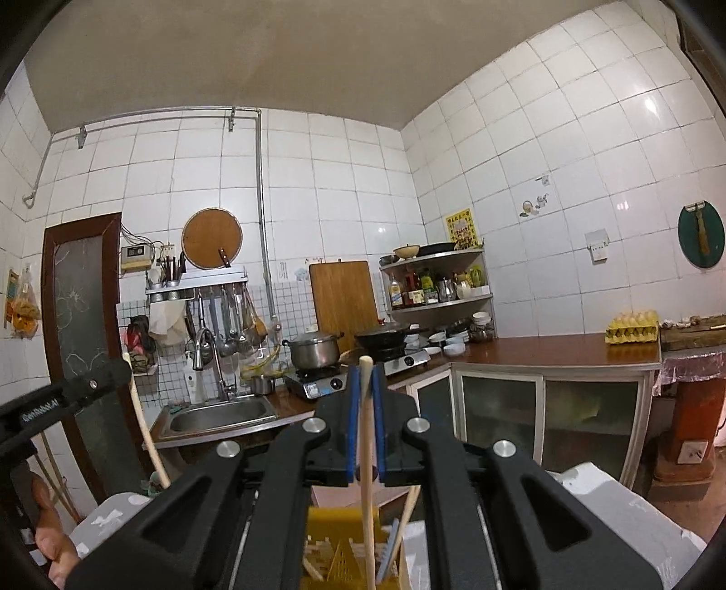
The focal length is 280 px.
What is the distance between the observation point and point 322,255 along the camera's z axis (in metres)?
1.79

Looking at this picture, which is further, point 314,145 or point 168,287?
point 314,145

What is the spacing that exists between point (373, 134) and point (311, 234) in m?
1.19

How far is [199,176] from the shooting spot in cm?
141.5

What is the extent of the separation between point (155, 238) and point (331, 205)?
3.894 feet

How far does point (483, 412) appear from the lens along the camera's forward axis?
4.370ft

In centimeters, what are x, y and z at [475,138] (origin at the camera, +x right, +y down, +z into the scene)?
(82.0, -117.2, 169.2)

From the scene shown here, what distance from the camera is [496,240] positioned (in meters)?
1.73

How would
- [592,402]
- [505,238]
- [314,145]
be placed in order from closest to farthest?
1. [592,402]
2. [505,238]
3. [314,145]

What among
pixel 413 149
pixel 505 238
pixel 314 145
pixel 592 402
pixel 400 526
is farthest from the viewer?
pixel 413 149

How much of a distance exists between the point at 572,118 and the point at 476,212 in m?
1.00

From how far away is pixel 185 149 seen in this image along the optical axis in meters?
1.36

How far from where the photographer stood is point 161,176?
1.28 metres

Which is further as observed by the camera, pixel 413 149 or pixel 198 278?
pixel 413 149

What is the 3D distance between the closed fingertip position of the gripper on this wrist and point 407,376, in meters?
1.28

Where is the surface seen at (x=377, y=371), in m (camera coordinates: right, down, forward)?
(0.006, 0.030, 0.110)

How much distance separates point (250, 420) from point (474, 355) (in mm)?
1210

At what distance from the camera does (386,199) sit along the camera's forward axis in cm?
213.9

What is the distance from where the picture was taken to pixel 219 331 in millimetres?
1361

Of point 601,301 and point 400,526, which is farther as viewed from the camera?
point 601,301

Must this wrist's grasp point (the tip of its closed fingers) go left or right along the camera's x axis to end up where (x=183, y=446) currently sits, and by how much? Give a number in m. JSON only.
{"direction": "left", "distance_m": 0.735}

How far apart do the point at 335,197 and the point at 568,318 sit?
1.74 meters

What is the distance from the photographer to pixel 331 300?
1.76m

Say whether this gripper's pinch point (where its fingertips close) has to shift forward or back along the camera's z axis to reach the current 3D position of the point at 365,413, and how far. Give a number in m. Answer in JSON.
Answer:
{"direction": "back", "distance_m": 0.020}

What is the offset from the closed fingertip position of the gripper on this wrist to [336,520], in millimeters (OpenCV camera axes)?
(-31, 209, 107)

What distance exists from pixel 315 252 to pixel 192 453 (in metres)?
1.36

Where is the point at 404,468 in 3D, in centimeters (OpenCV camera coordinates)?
(1.1, 4.5, 6.3)
